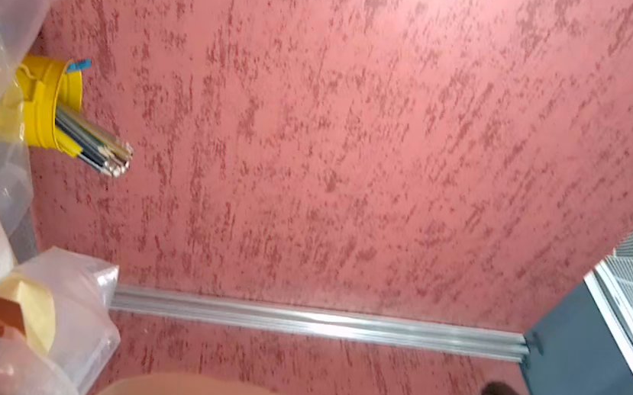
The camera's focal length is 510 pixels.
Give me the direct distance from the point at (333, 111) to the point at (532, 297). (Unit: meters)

0.563

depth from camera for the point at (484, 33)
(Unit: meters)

0.620

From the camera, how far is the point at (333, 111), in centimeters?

68.8

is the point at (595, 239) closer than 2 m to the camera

yes

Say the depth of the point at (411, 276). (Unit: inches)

38.7

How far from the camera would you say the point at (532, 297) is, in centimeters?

103.9

